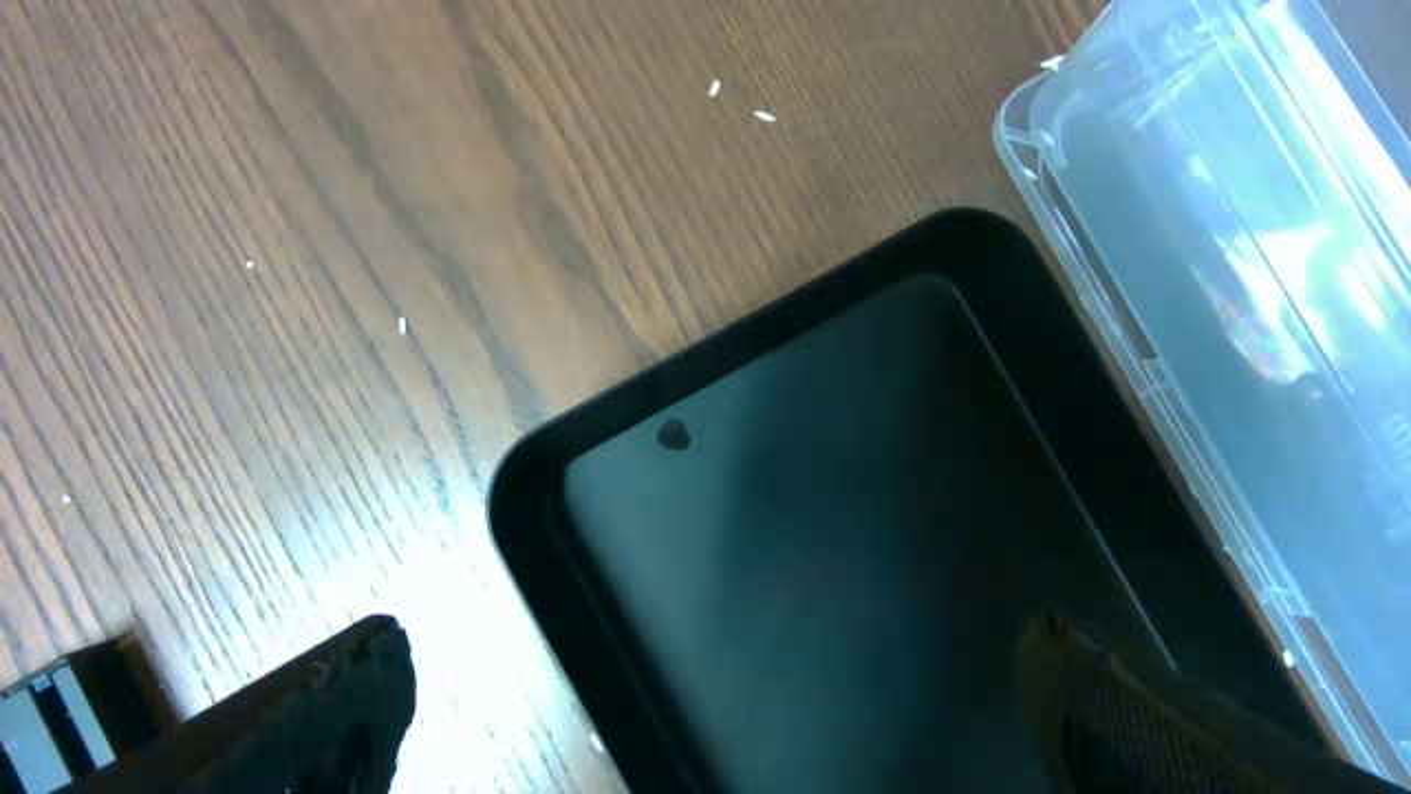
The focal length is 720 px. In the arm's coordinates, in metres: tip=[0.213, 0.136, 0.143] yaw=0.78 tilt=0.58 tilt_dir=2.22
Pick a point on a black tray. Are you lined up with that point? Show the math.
Black tray: pixel (838, 554)
Going straight down, the gripper lands at: (669, 547)
Error right in the picture ≈ 0.059 m
Error up in the picture ≈ -0.003 m
Picture right, in the arm's axes = (cos(yaw), sin(yaw)) = (cos(0.78), sin(0.78)) = (0.711, 0.703)
Picture up, in the arm's axes = (-sin(yaw), cos(yaw)) = (-0.703, 0.711)
Move = error right * picture right + error up * picture up = 0.059 * (0.711, 0.703) + (-0.003) * (-0.703, 0.711) = (0.044, 0.039) m
Goal = tip + move = (0.213, 0.136) + (0.044, 0.039) = (0.257, 0.175) m
Length of the move = sqrt(0.044^2 + 0.039^2) = 0.059 m
Lined up (within 0.02 m)? 0.059 >= 0.02, so no
